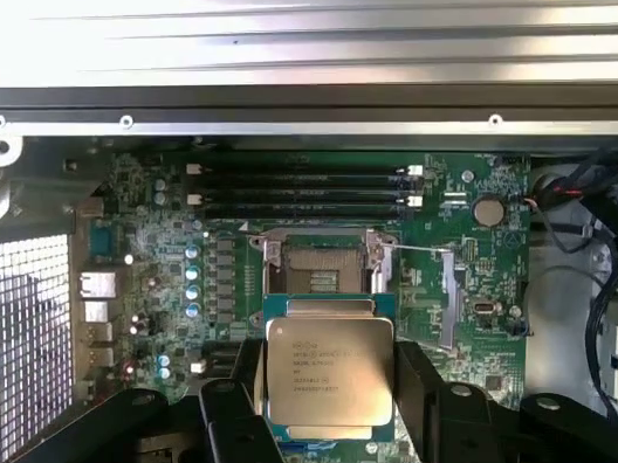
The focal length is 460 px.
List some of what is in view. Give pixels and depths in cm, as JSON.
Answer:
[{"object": "cpu", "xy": [329, 373], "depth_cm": 14.0}]

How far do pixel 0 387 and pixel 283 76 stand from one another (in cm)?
26.2

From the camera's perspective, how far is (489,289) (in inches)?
12.84

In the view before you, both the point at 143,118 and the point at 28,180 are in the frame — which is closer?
the point at 143,118

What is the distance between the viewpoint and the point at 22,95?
0.167 meters

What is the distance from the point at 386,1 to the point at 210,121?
9.06 inches

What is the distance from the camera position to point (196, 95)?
0.167 metres

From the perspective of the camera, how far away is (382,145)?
310 millimetres

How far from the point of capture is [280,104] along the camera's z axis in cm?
16.8

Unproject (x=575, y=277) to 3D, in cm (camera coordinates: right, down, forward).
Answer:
(19.2, 3.3, 33.9)

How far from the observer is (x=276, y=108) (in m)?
0.168

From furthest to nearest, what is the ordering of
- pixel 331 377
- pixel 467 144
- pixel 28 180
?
pixel 467 144 → pixel 28 180 → pixel 331 377

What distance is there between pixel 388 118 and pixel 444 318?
19.8 cm

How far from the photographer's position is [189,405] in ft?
0.354

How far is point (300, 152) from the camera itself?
318 millimetres

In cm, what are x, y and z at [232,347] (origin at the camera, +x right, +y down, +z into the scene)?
(-5.4, 8.2, 32.5)

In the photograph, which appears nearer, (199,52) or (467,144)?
(467,144)

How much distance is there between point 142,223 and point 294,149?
120 mm
